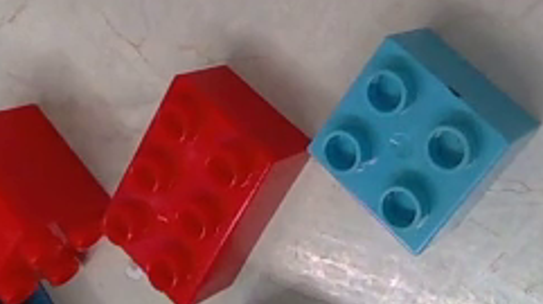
If you stood beside the camera facing the same way as the lens, which side is the small blue plastic brick located at 422,133 on, left or right?
right
Once the photo is flipped top to bottom, which side of the frame holds the small blue plastic brick located at 422,133, right or left?
right
